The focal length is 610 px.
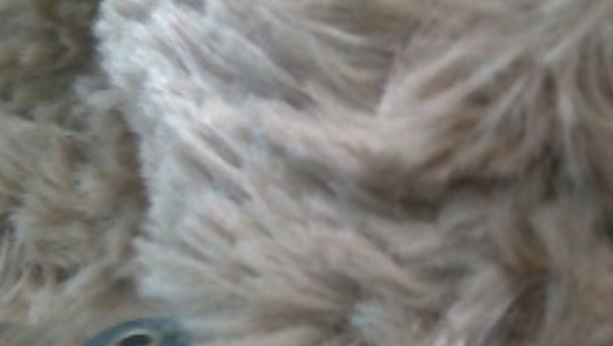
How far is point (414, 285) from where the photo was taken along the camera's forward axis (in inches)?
2.48

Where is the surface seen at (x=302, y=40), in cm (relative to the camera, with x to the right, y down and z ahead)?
(0.0, -1.5, 7.4)

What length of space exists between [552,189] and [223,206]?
0.124 feet

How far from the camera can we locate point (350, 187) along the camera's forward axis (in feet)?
0.22

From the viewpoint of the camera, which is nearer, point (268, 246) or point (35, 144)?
point (268, 246)

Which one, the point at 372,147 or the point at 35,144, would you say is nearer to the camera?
the point at 372,147

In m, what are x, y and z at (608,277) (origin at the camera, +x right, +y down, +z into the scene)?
(0.030, 0.010, 0.056)

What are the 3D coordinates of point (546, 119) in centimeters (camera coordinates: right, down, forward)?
(2.4, -0.5, 5.9)

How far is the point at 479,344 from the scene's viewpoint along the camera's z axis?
6.0 centimetres

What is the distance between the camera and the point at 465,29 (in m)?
0.07

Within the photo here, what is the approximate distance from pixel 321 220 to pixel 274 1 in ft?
0.09

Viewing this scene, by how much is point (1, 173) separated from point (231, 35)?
0.260ft

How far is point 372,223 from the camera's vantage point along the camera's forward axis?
0.218 feet

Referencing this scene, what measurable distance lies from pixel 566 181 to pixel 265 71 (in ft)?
0.12

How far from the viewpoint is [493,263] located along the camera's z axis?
2.38 inches

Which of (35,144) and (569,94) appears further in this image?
(35,144)

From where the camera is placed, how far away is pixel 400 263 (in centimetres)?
6.4

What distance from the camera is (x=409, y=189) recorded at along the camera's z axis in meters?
0.07

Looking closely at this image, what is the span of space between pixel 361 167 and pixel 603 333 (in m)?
0.03

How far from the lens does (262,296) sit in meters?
0.07
